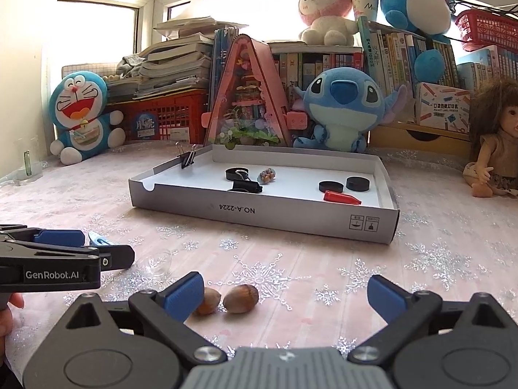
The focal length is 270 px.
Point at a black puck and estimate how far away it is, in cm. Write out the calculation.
Location: (359, 184)
Opposite edges: (345, 184), (369, 184)
Apparent size = 369 − 345 = 24 px
Physical size ≈ 3.3 cm
Distance from the camera = focal length × physical size ÷ apparent size = 270 × 3.3 ÷ 24 = 37.1 cm
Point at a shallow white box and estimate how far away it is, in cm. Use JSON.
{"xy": [290, 204], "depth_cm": 24.7}
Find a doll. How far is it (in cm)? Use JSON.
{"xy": [506, 118], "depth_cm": 35.2}
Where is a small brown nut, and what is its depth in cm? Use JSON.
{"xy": [241, 298], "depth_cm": 15.9}
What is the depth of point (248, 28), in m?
0.657
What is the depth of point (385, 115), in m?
0.477
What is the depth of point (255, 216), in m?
0.259
